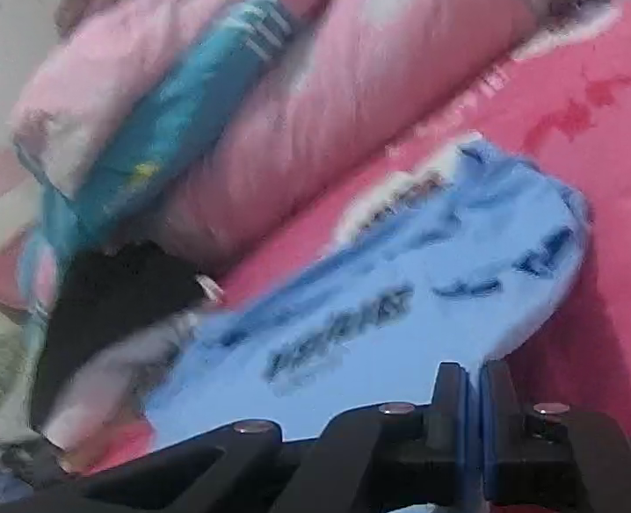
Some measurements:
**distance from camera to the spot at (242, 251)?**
roughly 89.1 centimeters

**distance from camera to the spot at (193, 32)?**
roughly 81.1 centimeters

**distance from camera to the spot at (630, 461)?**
roughly 7.6 centimeters

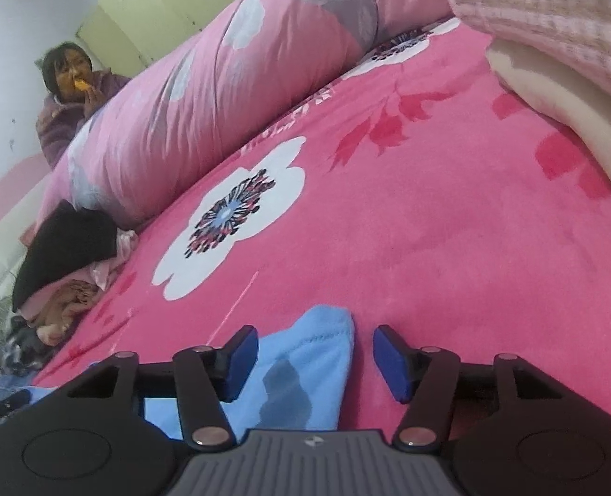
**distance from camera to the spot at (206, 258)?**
roughly 35.5 centimeters

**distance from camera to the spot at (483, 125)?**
roughly 22.0 centimeters

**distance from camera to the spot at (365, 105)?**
roughly 38.0 centimeters

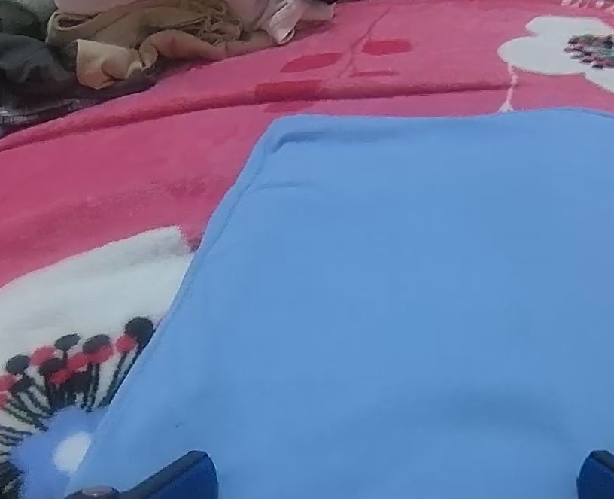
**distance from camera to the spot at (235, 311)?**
roughly 20.2 centimeters

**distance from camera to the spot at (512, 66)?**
roughly 43.4 centimeters

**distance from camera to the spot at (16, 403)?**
roughly 18.0 centimeters

